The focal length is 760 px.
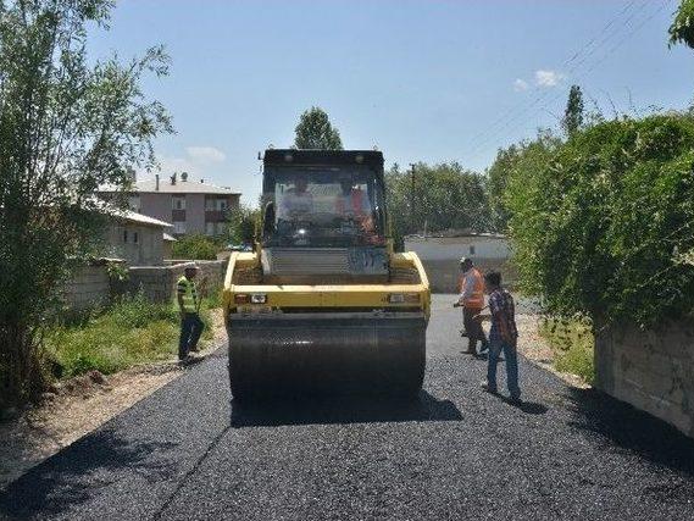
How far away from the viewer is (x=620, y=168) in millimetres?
7945

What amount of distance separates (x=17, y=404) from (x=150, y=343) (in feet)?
17.9

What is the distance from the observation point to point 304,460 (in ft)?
20.3

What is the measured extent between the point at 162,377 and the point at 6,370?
2909 millimetres

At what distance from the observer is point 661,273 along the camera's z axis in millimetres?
6345

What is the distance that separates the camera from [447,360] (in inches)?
461

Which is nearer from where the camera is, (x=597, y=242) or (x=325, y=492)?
(x=325, y=492)

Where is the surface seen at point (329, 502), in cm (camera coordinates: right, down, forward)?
(-12, 166, 520)

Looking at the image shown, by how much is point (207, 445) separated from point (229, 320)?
1.57 metres

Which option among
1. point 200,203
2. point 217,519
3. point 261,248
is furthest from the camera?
point 200,203

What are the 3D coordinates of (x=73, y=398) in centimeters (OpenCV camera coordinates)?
(-338, 170, 936)

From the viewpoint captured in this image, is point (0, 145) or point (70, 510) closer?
point (70, 510)

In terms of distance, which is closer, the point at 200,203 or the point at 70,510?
the point at 70,510

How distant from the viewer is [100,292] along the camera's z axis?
19.1 meters

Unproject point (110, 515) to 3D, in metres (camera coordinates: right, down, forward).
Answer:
(-1.57, 1.69, 5.02)

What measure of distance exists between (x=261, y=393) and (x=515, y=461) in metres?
3.28

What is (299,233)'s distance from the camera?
923 centimetres

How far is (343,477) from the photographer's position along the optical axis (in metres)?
5.73

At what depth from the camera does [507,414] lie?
25.6 feet

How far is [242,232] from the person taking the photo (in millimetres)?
9724

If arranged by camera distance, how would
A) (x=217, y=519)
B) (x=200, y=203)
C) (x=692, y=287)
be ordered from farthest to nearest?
(x=200, y=203), (x=692, y=287), (x=217, y=519)

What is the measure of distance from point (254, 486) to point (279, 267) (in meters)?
3.78

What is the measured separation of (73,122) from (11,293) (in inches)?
79.7
